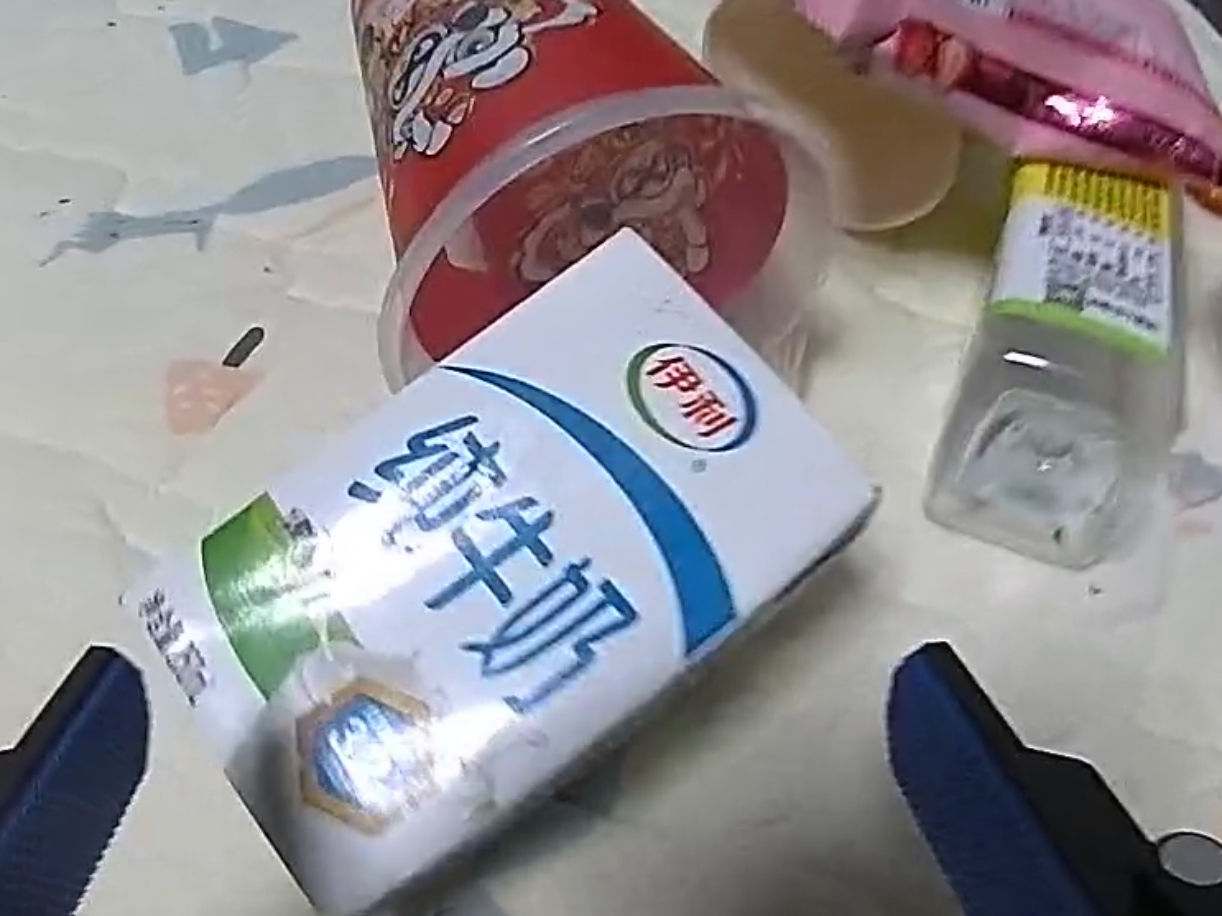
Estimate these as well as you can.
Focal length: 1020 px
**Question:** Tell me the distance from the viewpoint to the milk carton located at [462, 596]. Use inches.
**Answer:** Depth: 5.8 inches.

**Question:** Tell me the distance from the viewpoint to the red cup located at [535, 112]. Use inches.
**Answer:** Depth: 6.3 inches.

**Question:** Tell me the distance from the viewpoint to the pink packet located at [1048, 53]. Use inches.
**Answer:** Depth: 7.3 inches.

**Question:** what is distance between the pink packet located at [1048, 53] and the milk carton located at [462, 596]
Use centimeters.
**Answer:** Roughly 16.3 centimeters in a straight line.

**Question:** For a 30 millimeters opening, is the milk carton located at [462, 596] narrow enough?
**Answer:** no

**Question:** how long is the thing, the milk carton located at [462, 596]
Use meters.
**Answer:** I'd say 0.103 meters.

